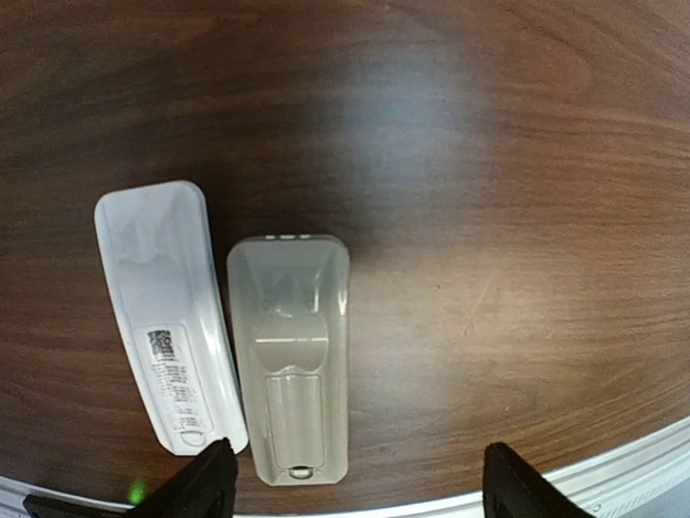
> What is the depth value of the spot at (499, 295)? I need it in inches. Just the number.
6.9
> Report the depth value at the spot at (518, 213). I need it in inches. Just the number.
6.5
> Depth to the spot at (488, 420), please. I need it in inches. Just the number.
7.7
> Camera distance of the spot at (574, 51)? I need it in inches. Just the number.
5.8
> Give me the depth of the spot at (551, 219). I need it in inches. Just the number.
6.7
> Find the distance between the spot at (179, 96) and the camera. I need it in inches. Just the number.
5.4
